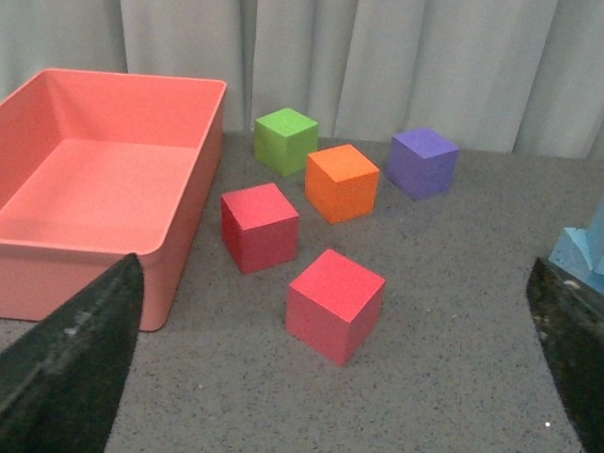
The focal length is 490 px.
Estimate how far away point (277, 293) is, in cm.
47.0
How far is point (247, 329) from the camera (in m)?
0.433
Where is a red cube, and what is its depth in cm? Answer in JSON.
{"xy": [333, 303], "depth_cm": 39.0}
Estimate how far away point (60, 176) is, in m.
0.608
